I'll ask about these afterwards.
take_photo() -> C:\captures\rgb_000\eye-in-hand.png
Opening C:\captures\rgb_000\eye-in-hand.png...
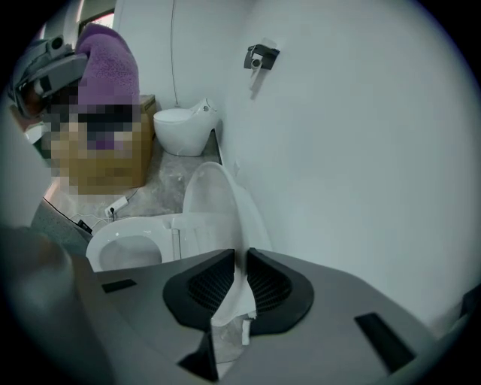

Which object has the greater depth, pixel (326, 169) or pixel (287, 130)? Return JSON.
{"answer": "pixel (287, 130)"}
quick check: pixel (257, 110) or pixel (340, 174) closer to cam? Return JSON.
{"answer": "pixel (340, 174)"}
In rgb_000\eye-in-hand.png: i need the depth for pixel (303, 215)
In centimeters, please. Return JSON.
{"answer_cm": 31.7}
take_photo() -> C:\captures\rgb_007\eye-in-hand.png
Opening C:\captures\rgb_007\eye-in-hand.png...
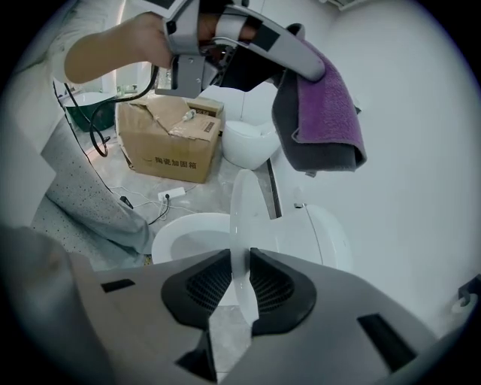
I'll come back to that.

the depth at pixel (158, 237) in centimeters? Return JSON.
{"answer_cm": 34.0}
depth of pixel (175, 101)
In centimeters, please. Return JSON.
{"answer_cm": 75.4}
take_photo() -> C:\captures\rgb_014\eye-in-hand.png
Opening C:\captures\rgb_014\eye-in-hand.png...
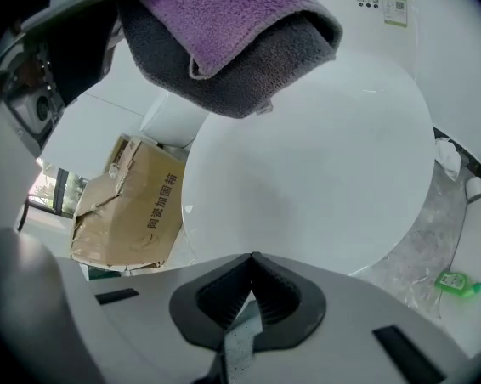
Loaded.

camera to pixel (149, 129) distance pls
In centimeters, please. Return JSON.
{"answer_cm": 83.7}
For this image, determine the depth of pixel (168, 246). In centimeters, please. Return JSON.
{"answer_cm": 78.6}
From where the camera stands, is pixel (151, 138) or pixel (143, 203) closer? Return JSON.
{"answer": "pixel (143, 203)"}
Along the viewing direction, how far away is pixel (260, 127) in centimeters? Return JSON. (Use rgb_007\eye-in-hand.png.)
{"answer_cm": 125.8}
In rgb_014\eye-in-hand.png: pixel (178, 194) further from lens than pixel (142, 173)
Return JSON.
{"answer": true}
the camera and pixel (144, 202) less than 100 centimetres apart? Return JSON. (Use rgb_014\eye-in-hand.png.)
{"answer": true}
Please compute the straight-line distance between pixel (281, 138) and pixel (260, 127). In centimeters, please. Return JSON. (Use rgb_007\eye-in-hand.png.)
{"answer_cm": 135.4}
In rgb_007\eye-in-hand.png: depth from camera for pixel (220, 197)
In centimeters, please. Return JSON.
{"answer_cm": 103.1}
